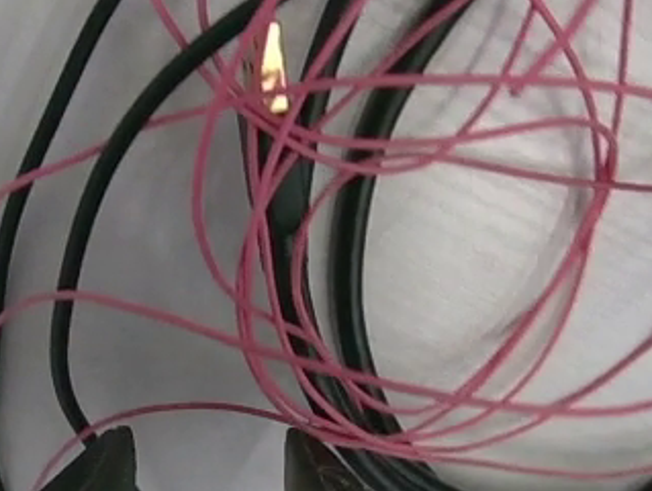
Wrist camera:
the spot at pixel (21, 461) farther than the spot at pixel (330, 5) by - 0.022 meters
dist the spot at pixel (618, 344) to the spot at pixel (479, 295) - 0.030 meters
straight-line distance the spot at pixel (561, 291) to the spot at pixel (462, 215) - 0.025 meters
